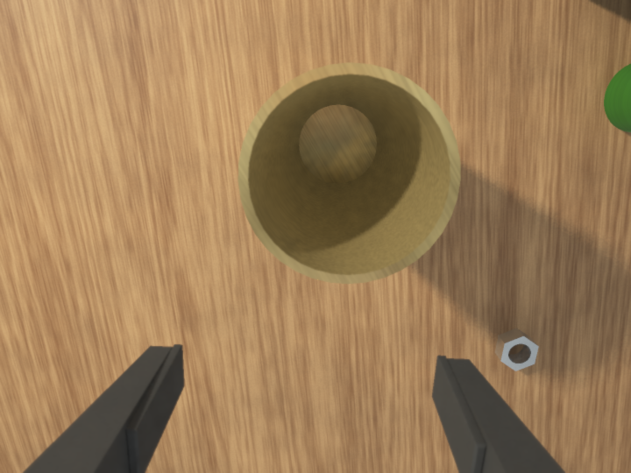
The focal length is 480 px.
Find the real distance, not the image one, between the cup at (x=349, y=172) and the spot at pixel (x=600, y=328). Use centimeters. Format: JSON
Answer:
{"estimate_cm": 17.2}
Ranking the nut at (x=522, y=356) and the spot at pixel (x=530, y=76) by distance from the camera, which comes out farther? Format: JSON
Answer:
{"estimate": "nut at (x=522, y=356)"}
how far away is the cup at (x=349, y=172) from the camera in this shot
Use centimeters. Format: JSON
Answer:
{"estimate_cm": 25.1}
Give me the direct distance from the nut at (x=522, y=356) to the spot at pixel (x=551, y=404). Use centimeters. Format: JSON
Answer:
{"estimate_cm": 4.3}
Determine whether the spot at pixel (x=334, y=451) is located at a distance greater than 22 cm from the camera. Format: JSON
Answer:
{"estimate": true}
